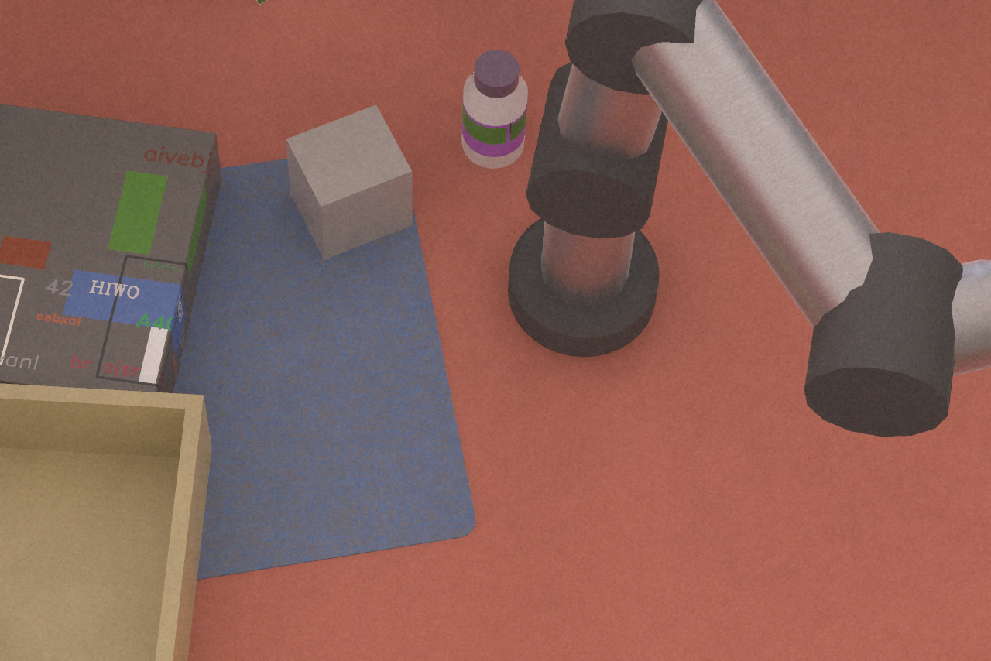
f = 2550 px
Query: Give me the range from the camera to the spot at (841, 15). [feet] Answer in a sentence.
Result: It's 6.0 ft away.
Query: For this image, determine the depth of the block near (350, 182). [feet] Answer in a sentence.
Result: The depth is 5.5 ft.
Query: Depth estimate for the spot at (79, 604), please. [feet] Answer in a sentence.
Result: I'd estimate 5.2 ft.
